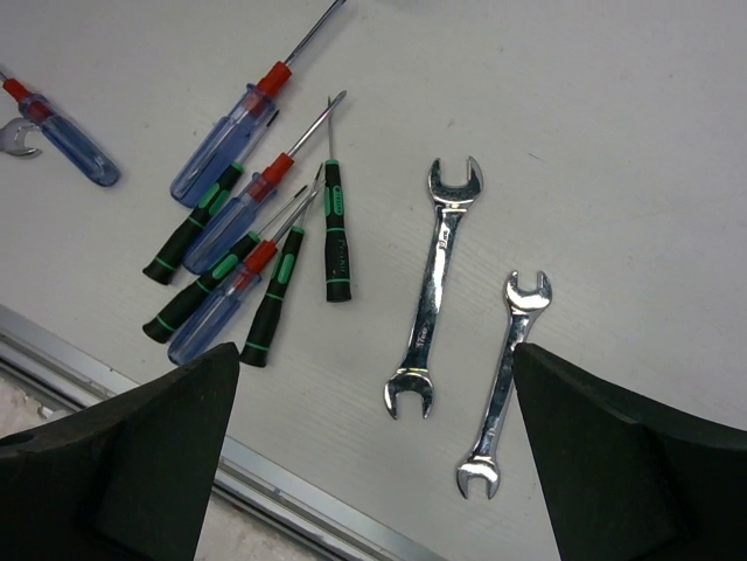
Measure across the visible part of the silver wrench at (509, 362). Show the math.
Actual size ≈ 12.7 cm
Endpoints: (480, 475), (528, 291)
Size in pixels = √((528 − 480)² + (475 − 291)²) = 190 px
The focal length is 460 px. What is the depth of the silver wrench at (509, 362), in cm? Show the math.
Depth = focal length × actual size / size in pixels = 460 × 12.7 / 190 = 30.7 cm
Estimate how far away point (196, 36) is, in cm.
33.3
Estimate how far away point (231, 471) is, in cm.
31.0
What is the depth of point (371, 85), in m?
0.327
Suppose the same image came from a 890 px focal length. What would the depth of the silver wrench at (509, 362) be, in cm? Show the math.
Depth = focal length × actual size / size in pixels = 890 × 12.7 / 190 = 59.5 cm
